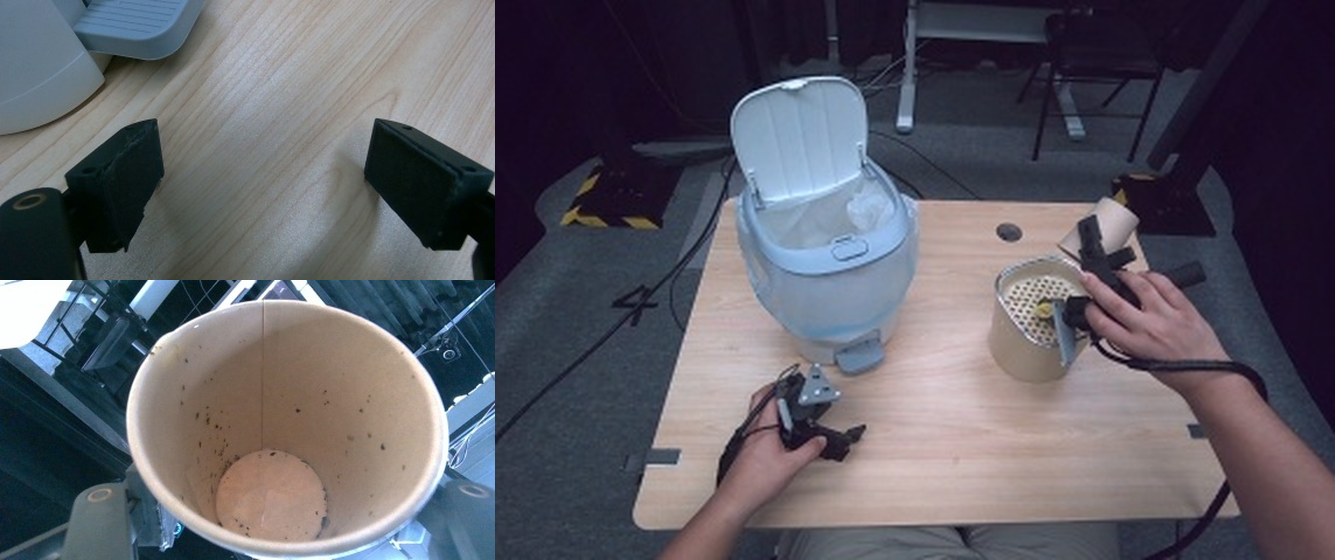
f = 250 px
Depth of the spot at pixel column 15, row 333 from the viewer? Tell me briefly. Approximately 13.1 in.
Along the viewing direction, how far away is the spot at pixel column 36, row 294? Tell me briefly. 12.2 in, roughly.
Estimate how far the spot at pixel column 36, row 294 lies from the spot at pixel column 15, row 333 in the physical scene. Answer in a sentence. It comes to 2.5 in.
